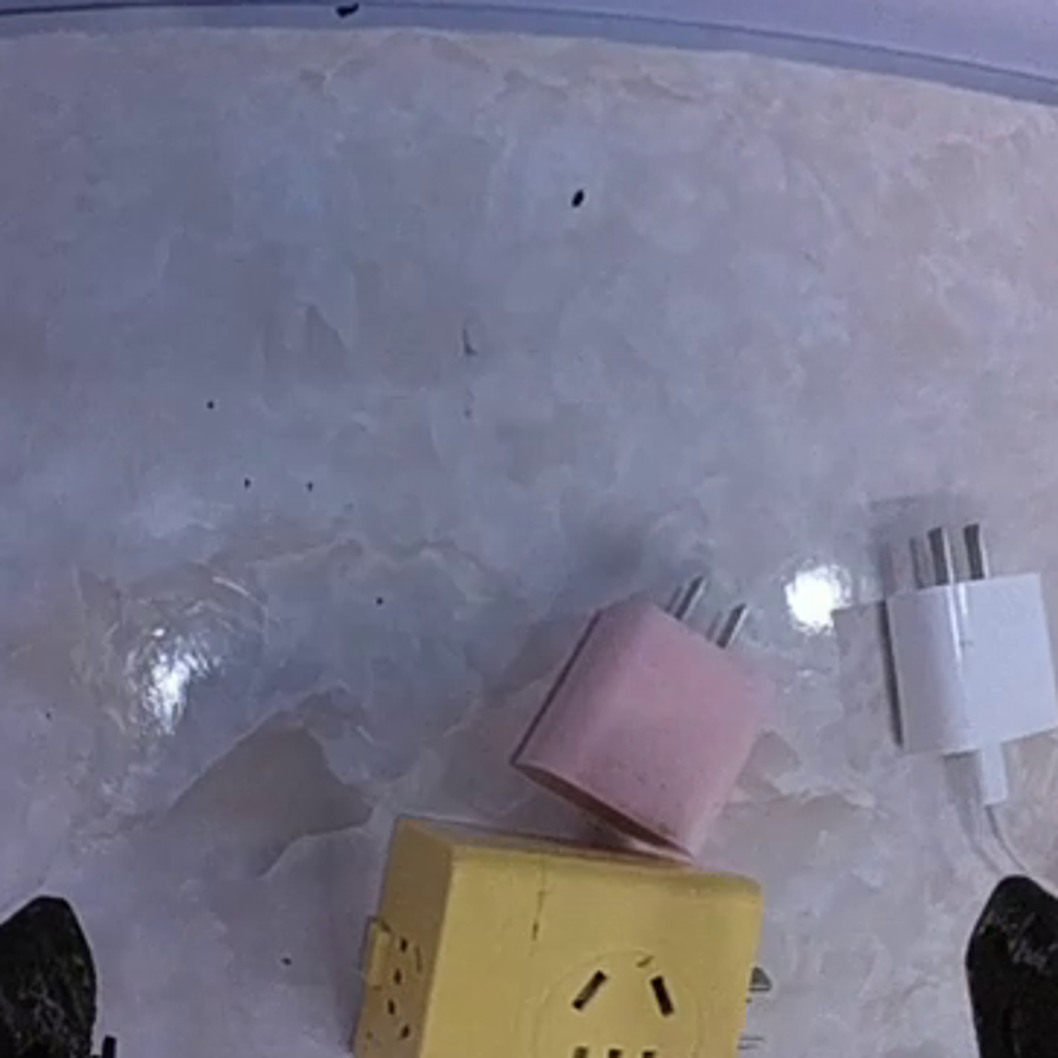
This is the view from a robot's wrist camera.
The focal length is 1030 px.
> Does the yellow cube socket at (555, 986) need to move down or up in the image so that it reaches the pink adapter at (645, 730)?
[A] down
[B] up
B
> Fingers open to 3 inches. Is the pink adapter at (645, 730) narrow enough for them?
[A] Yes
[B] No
A
